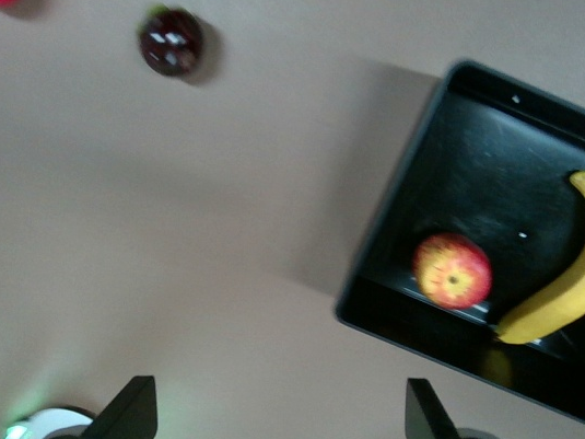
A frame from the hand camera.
1. How far away from the viewer does the tray located at 469,138 sit? Round it.
About 0.42 m.
2. From the camera's point of view, which is nearer: the point at 36,103 or the point at 487,31?
It's the point at 487,31.
3. Depth reading at the point at 197,81? Round it.
It's roughly 0.44 m from the lens.
4. distance camera the point at 463,427
Round it.
Depth: 0.51 m.
5. What's the as-the-crow-flies distance from the tray located at 469,138 to the point at 36,103? Round it.
roughly 0.46 m
